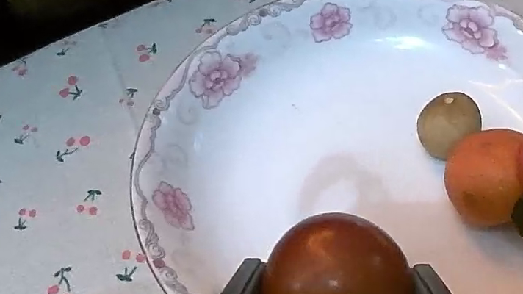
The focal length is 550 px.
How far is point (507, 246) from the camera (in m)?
0.186
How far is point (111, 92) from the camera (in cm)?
25.8
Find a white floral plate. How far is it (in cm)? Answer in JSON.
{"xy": [286, 120], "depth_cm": 22.9}
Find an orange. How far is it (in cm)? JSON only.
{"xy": [482, 187], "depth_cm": 17.5}
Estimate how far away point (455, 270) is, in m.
0.184
